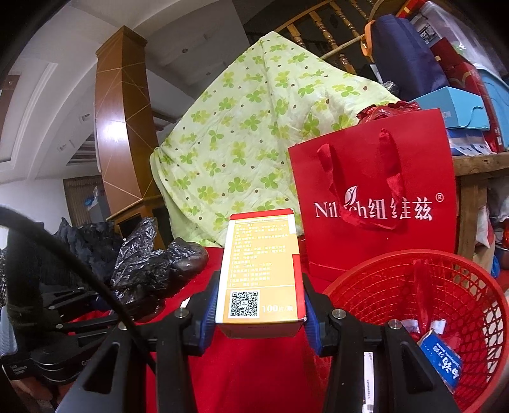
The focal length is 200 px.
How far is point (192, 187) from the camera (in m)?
1.16
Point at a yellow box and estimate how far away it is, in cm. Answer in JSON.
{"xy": [260, 297], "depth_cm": 9.3}
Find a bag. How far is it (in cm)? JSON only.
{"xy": [375, 185], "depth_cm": 28.7}
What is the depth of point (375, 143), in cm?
25.5
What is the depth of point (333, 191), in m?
0.35
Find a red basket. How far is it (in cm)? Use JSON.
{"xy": [375, 290], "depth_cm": 22.4}
